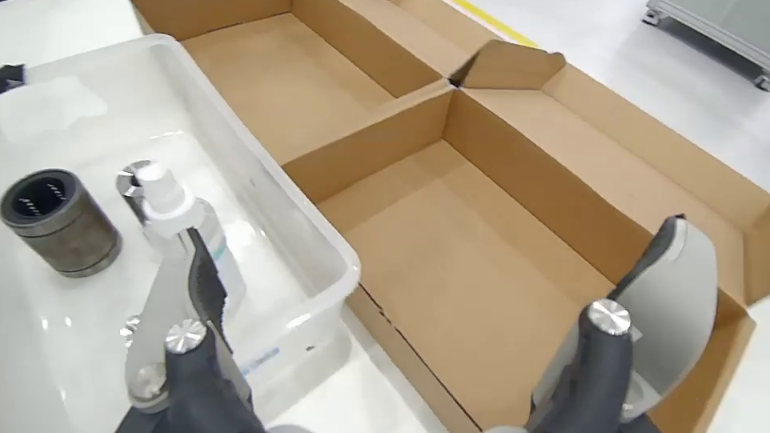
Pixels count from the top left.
A gripper closing on the black cylindrical bearing at 61,225 needs an opening of about 5.2 cm.
The depth of the black cylindrical bearing at 61,225 is 24.6 cm.
